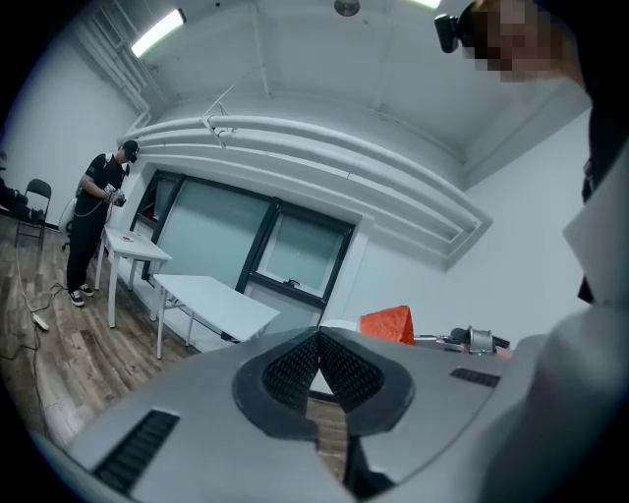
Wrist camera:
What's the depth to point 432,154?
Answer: 1.32 m
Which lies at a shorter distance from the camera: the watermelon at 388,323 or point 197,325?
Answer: the watermelon at 388,323
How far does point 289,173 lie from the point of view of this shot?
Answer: 1.34 m
